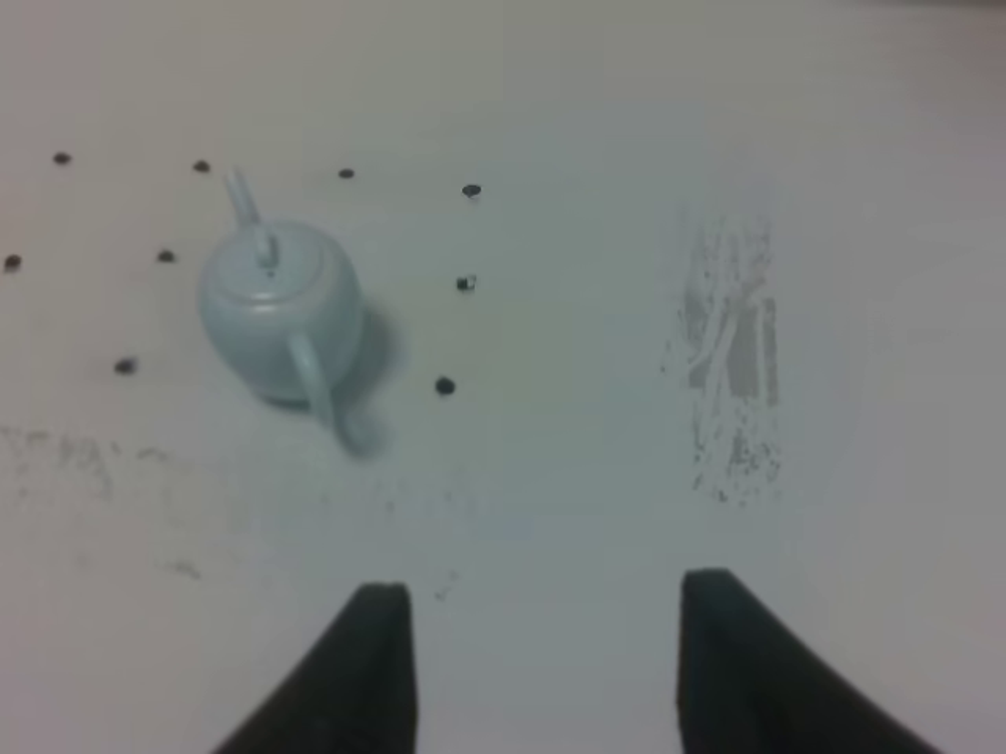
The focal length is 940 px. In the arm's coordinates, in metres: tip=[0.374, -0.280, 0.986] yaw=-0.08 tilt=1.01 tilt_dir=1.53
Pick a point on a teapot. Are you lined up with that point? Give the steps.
Teapot: pixel (280, 314)
Spot straight below the gripper: below the picture
Gap right in the picture ~ -0.107 m
Gap up in the picture ~ 0.210 m
Picture right, in the arm's axes = (cos(yaw), sin(yaw)) = (cos(-0.08), sin(-0.08)) = (0.997, -0.080)
Picture up, in the arm's axes = (-sin(yaw), cos(yaw)) = (0.080, 0.997)
Move = gap right * picture right + gap up * picture up = -0.107 * (0.997, -0.080) + 0.210 * (0.080, 0.997) = (-0.090, 0.218) m
New position = tip + move = (0.374, -0.280) + (-0.090, 0.218) = (0.284, -0.062) m
Distance to move = sqrt((-0.090)**2 + 0.218**2) = 0.236 m
Lined up (within 0.02 m)? 0.236 >= 0.02, so no
